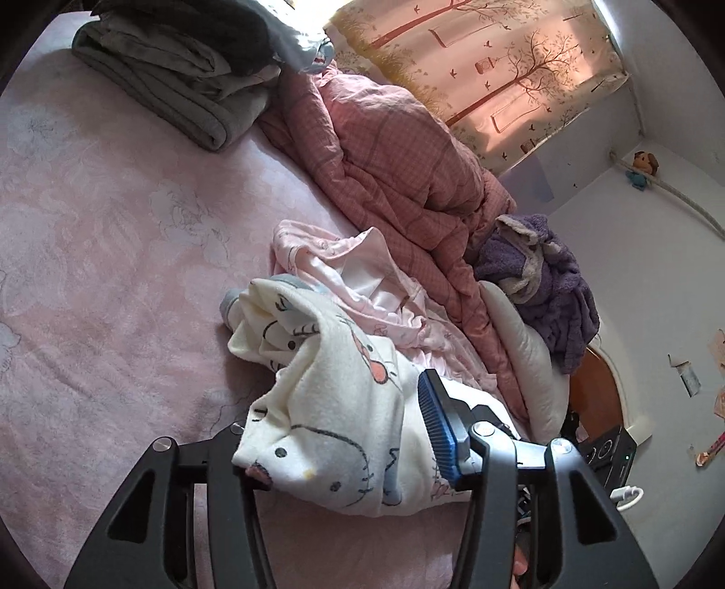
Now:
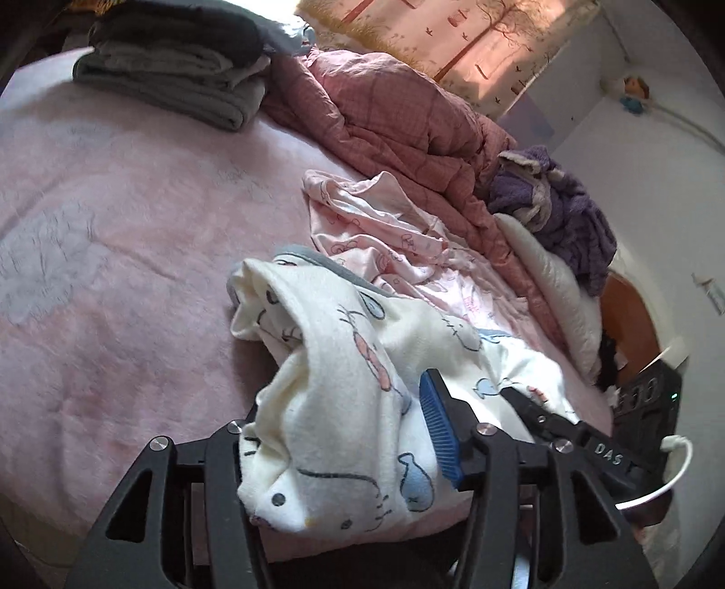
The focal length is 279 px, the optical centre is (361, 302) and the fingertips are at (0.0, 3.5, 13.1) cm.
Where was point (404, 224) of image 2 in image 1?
[381, 299]
